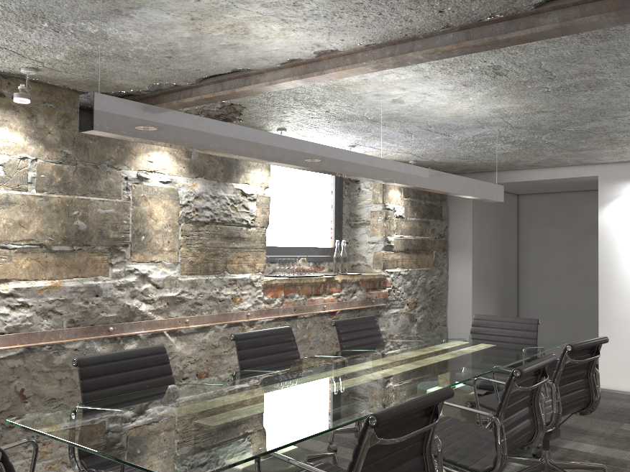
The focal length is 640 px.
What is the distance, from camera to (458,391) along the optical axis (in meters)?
3.62

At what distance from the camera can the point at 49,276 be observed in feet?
11.1

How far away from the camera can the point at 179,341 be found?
13.4 feet

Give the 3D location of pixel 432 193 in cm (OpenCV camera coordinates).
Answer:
(125, -45, 679)

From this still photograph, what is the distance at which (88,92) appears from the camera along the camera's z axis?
356cm

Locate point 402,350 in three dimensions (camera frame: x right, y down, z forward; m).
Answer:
(0.51, 0.66, 3.71)

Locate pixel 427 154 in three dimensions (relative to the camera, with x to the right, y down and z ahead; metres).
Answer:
(1.00, -0.73, 5.66)

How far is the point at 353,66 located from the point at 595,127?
2.42 metres

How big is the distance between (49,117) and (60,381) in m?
1.41

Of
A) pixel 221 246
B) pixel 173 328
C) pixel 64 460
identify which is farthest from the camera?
pixel 221 246

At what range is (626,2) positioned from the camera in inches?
82.3

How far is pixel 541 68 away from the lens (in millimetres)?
2985

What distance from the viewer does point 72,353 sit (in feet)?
11.4

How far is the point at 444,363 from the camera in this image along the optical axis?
10.8 ft

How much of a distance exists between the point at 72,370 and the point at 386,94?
2275mm

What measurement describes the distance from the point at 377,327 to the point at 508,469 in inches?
47.5

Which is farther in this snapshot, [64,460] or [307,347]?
[307,347]

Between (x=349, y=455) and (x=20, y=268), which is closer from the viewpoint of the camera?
(x=20, y=268)

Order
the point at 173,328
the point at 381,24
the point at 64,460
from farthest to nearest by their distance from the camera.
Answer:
the point at 173,328 > the point at 64,460 > the point at 381,24

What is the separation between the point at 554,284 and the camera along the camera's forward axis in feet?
25.2

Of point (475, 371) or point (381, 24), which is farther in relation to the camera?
point (475, 371)

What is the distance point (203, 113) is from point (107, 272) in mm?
1204

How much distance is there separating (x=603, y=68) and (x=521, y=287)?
5.32 metres
